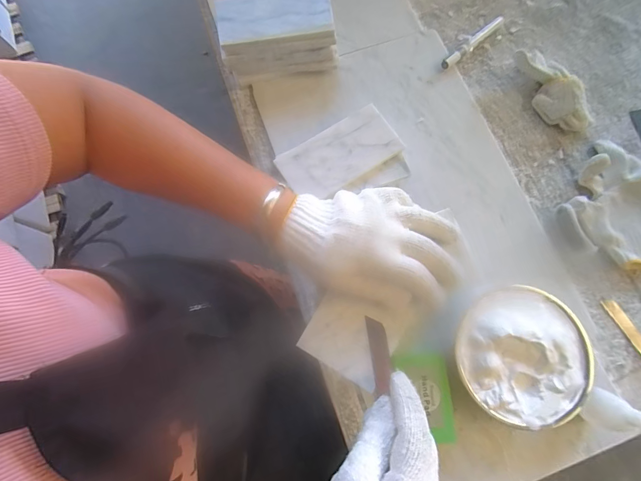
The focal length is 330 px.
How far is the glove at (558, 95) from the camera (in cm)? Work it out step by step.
Endpoints: (536, 50), (567, 131)
True size ≈ 12.4 cm
Size in pixels = √((567 - 536)² + (131 - 50)²) = 87 px
Depth = focal length · true size / size in pixels = 330 · 12.4 / 87 = 47.0 cm
